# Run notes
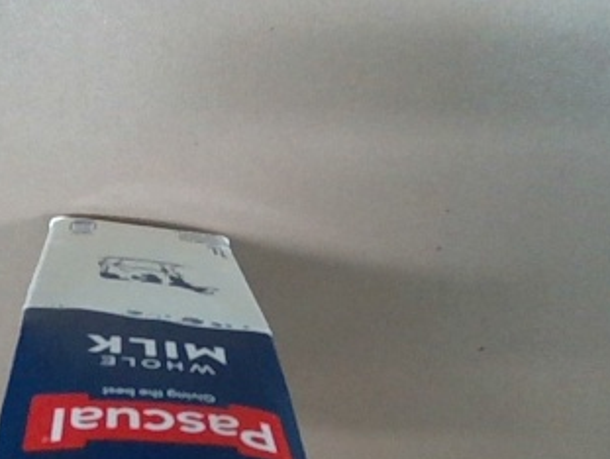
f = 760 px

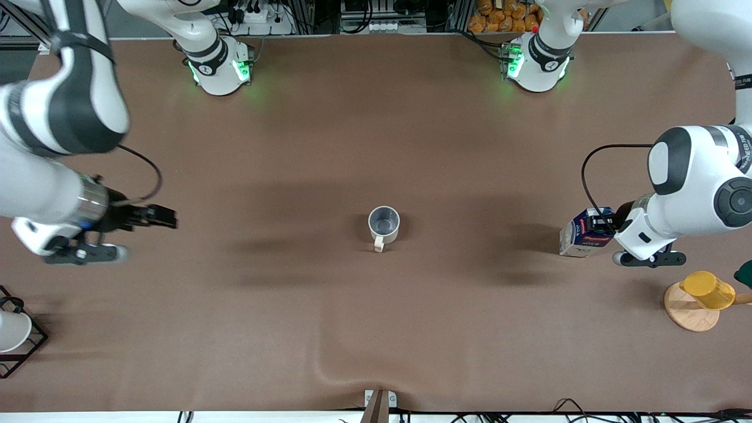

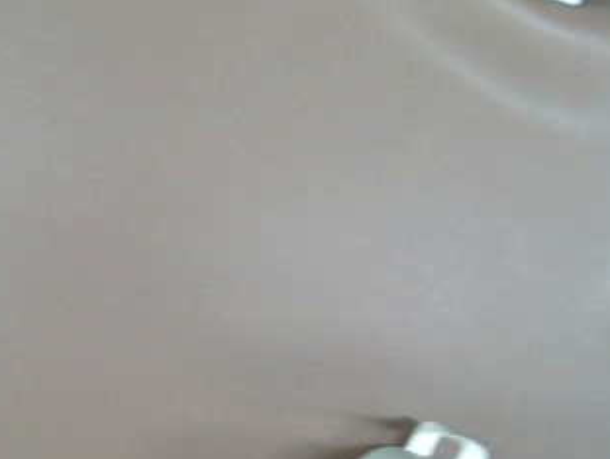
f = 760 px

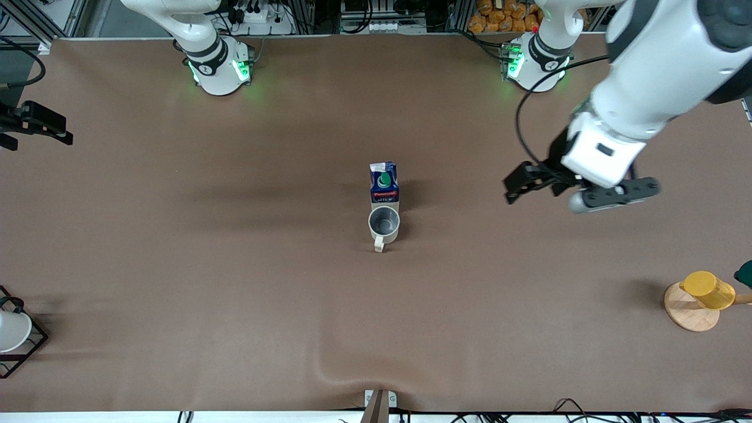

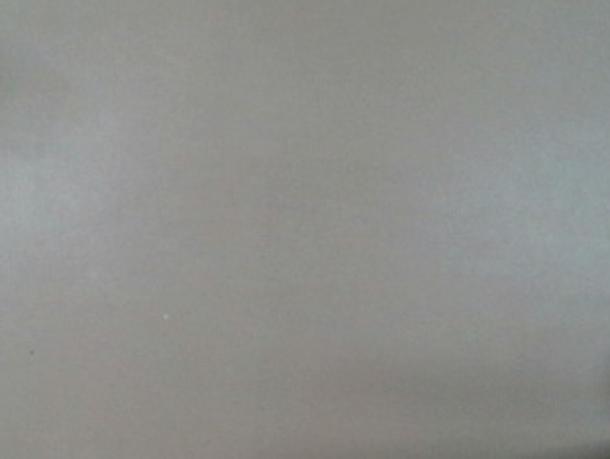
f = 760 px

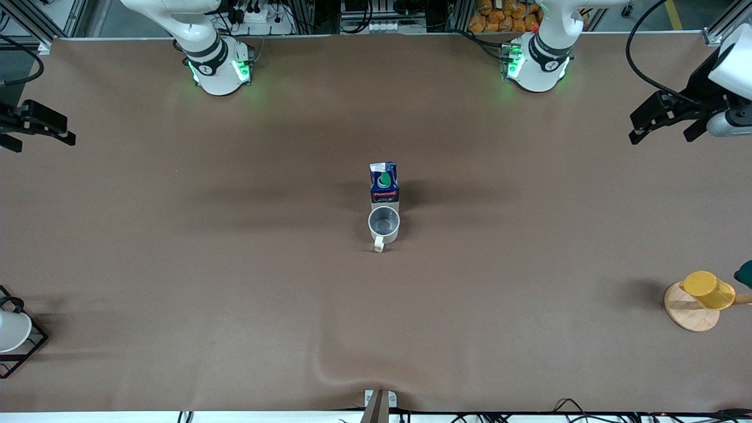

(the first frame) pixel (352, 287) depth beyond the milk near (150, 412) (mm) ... 176
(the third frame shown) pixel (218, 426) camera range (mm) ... 583
